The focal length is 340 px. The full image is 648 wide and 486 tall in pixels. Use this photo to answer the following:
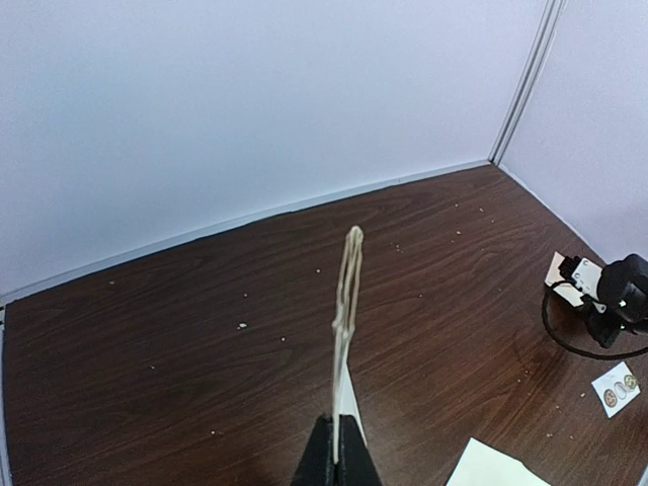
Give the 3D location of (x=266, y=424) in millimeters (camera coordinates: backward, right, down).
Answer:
(-335, -72, 186)

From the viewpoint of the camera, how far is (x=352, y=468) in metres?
0.07

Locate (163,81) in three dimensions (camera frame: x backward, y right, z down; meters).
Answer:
(-0.347, -0.208, -0.211)

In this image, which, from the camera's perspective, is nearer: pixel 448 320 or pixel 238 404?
pixel 238 404

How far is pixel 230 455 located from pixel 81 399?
0.20 m

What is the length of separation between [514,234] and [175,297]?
2.037 ft

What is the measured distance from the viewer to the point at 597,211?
0.65 meters

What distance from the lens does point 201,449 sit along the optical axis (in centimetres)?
30.4

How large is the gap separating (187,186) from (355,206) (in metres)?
0.29

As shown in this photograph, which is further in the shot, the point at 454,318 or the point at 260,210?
the point at 260,210

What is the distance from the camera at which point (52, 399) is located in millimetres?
295

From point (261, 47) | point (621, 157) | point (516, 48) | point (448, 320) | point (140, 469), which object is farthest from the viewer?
point (516, 48)

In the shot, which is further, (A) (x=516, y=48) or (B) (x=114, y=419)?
(A) (x=516, y=48)

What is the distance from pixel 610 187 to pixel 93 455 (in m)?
1.03

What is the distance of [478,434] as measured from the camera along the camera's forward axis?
34.8 cm

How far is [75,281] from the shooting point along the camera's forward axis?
0.41 meters

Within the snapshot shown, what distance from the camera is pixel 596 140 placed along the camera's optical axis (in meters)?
0.60

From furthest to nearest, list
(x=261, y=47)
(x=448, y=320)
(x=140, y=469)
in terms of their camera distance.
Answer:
1. (x=448, y=320)
2. (x=261, y=47)
3. (x=140, y=469)

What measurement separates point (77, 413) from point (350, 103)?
588 mm

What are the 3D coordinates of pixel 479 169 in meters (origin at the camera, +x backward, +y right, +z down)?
(-0.782, 0.364, -0.210)

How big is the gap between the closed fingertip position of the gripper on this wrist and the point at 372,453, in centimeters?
28.9

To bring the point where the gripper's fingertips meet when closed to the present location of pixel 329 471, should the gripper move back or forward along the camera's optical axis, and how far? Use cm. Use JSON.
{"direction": "back", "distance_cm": 2.7}

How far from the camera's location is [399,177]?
0.72 m

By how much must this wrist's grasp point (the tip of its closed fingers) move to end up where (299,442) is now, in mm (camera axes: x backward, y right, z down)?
(-233, -38, 150)

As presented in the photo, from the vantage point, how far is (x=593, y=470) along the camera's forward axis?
30.6 cm

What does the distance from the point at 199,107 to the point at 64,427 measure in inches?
17.14

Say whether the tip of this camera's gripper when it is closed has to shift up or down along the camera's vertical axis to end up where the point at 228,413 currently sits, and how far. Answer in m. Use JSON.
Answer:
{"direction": "down", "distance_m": 0.123}
